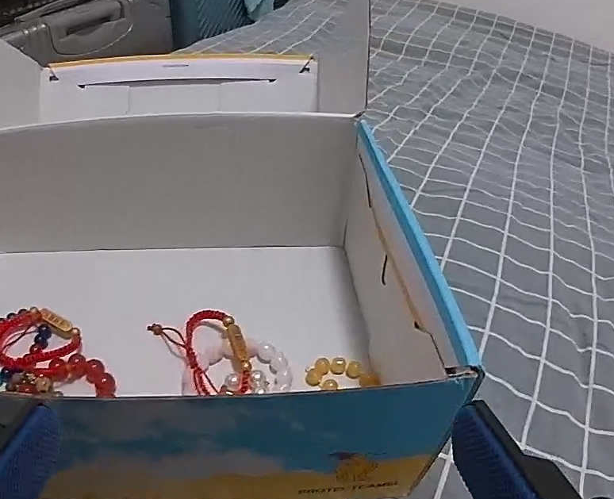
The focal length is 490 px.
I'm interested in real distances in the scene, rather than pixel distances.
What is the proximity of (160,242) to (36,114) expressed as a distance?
284 mm

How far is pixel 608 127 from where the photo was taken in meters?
0.77

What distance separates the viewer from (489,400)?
0.30m

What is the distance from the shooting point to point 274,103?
1.849 feet

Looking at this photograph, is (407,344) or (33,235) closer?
(407,344)

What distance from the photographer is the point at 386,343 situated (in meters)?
0.29

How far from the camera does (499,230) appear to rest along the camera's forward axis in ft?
1.49

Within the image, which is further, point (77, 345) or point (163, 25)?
point (163, 25)

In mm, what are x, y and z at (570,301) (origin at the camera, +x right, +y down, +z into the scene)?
(230, 42, 380)

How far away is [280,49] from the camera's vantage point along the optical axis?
2.969 feet

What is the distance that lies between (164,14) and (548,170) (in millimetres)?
801

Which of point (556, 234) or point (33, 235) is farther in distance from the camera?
point (556, 234)

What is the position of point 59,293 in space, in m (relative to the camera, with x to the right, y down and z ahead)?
(-0.193, 0.034, 0.349)

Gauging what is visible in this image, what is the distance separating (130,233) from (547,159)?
569 millimetres

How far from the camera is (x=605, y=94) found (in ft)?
2.80

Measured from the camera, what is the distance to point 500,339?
33.9 cm

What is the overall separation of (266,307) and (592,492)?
0.27 m
